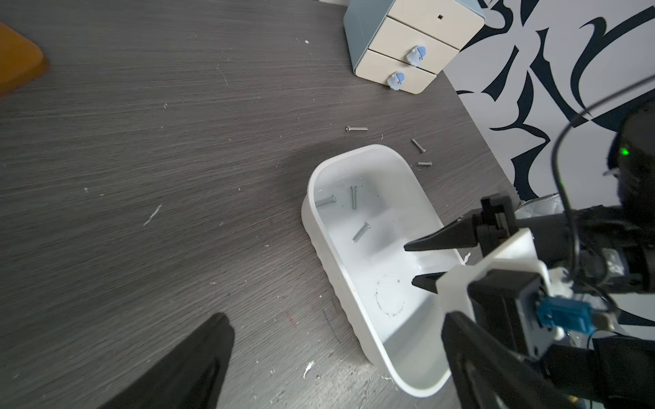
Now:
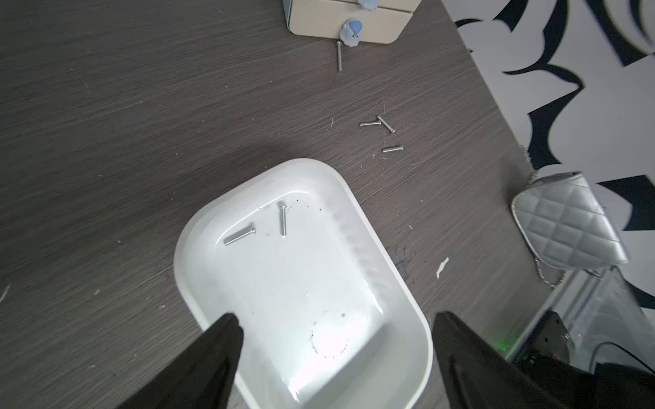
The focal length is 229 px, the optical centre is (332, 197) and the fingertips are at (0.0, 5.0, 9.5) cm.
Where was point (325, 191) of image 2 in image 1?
[388, 176]
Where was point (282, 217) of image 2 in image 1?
[353, 195]
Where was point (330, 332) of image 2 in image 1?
[390, 293]
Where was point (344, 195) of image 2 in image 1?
[406, 178]
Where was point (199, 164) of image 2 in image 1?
[295, 146]
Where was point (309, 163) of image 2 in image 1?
[384, 150]
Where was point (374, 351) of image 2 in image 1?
[423, 317]
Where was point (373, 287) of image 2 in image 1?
[421, 263]
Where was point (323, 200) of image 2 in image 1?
[383, 187]
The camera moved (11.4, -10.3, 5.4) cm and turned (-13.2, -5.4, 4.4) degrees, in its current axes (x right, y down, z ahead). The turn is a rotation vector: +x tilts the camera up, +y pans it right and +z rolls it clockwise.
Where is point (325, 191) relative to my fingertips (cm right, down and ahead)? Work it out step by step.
In image 1: (388, 176)
Lens distortion: small
Without the rotation = (388, 176) rotated by (13.2, 5.4, -4.4) degrees = (411, 114)
Shift in x = 411 - 325 = 86 px
Pixels from centre = 411 - 332 = 79 px
Depth = (focal length * move right - pixels from centre * move ahead) / shift = (229 * 11.4 - 79 * 5.4) / 86 = (2610.6 - 426.6) / 86 = 2184 / 86 = 25.4 cm
Right of the camera = (x - centre x) * depth / focal length = (325 - 332) * 25.4 / 229 = -0.8 cm
Down from the camera = (y - centre y) * depth / focal length = (191 - 197) * 25.4 / 229 = -0.7 cm
Offset = (right, down, depth) - fingertips = (-0.8, -0.7, 25.4) - (0.0, 5.0, 9.5) = (-0.8, -5.7, 15.9) cm
Is that point where the fingertips would close? no
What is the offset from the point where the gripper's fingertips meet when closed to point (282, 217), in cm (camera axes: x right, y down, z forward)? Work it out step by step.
In image 1: (353, 195)
Lens distortion: small
Without the rotation = (353, 195) rotated by (13.2, 5.4, -4.4) degrees = (374, 138)
Shift in x = 374 - 282 = 92 px
Pixels from centre = 374 - 332 = 42 px
Depth = (focal length * move right - pixels from centre * move ahead) / shift = (229 * 11.4 - 42 * 5.4) / 92 = (2610.6 - 226.8) / 92 = 2383.8 / 92 = 25.9 cm
Right of the camera ~ -5.6 cm
Down from the camera ~ 2.1 cm
Offset = (right, down, depth) - fingertips = (-5.6, 2.1, 25.9) - (0.0, 5.0, 9.5) = (-5.6, -2.9, 16.4) cm
Is that point where the fingertips would close? no
